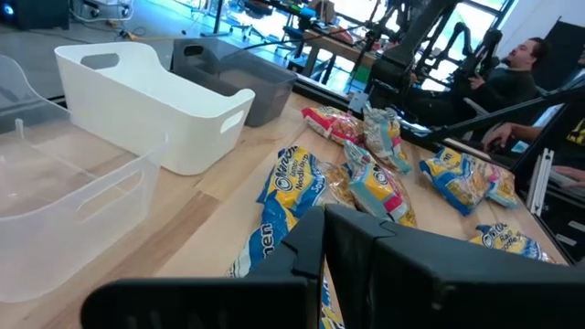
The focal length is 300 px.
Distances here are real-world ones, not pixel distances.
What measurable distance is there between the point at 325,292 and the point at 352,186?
0.434ft

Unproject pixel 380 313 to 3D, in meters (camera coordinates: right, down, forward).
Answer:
(0.014, 0.025, 0.050)

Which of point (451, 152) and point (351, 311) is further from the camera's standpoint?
point (451, 152)

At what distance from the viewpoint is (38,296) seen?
0.188 metres

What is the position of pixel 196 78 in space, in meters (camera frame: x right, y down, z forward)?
(-0.169, -0.154, 0.507)

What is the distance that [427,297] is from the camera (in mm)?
35

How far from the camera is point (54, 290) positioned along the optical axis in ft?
0.639

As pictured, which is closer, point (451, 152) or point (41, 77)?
point (451, 152)

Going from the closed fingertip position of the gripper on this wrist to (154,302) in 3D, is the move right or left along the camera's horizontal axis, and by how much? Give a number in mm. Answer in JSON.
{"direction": "left", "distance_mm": 27}

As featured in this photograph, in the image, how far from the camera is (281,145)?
0.488 m

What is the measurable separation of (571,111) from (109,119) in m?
0.852

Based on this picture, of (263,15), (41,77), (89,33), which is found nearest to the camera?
(41,77)

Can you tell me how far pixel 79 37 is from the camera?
278.7 centimetres

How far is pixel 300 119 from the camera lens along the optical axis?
2.017 ft

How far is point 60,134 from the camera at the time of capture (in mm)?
329

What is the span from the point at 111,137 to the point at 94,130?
24 mm

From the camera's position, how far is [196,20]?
4092 millimetres

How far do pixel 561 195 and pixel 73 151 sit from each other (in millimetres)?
951

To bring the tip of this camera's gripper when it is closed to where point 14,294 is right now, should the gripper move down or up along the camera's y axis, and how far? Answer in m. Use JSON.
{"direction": "down", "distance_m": 0.058}

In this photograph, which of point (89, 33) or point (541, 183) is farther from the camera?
point (89, 33)

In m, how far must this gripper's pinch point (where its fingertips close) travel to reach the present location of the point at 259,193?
0.259

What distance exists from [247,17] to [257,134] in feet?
13.533

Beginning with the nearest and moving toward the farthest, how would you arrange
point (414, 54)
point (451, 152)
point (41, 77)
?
point (451, 152), point (414, 54), point (41, 77)

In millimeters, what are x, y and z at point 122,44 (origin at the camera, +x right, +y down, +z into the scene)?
(-234, -168, 398)

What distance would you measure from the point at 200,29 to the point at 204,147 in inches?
165.34

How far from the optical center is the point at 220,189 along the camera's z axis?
13.51 inches

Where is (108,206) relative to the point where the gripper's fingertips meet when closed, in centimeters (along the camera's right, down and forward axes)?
(-14.5, 0.9, 10.2)
